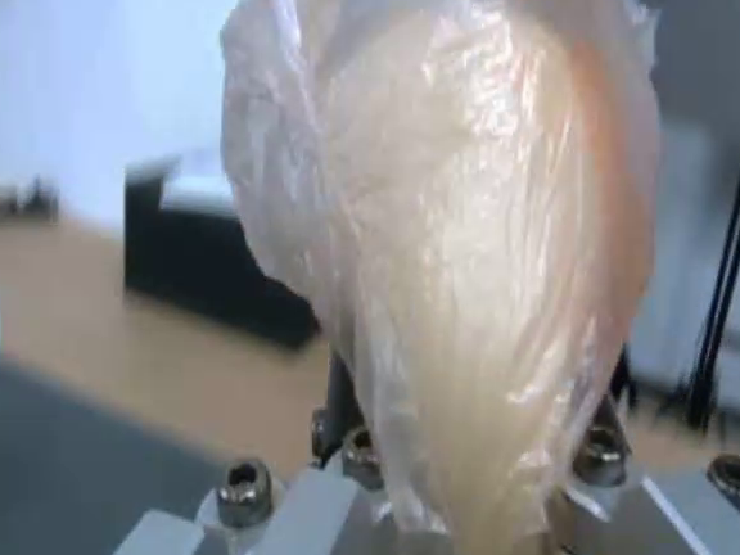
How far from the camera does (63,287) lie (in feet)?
2.08

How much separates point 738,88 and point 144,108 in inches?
49.92

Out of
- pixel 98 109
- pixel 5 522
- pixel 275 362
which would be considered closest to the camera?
pixel 5 522

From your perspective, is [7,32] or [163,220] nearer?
[163,220]

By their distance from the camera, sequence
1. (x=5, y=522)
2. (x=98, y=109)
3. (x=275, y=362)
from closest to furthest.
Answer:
(x=5, y=522) < (x=275, y=362) < (x=98, y=109)

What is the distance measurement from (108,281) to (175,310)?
93 mm

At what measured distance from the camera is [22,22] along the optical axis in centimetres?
78.0

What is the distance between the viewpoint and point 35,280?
637 millimetres

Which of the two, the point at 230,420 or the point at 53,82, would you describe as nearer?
the point at 230,420

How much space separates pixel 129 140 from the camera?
2.499ft

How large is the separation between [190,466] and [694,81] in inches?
58.43

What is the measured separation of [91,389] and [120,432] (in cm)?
5.6

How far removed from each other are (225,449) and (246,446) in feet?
0.05

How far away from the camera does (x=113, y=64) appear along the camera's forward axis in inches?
29.46

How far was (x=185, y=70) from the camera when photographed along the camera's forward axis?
719 mm

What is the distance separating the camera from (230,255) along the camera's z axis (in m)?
0.58

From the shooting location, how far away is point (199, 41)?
0.70m

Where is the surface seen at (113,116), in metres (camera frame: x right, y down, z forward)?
(-0.305, -0.144, 0.762)

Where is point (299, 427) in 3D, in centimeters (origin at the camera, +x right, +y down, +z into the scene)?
(-5.4, 8.8, 49.0)

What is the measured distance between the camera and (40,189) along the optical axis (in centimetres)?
79.2

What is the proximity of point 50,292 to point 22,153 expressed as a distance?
272 mm

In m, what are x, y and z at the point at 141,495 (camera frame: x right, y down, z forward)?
(-0.146, 0.105, 0.403)

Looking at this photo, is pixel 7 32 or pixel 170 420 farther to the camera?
pixel 7 32
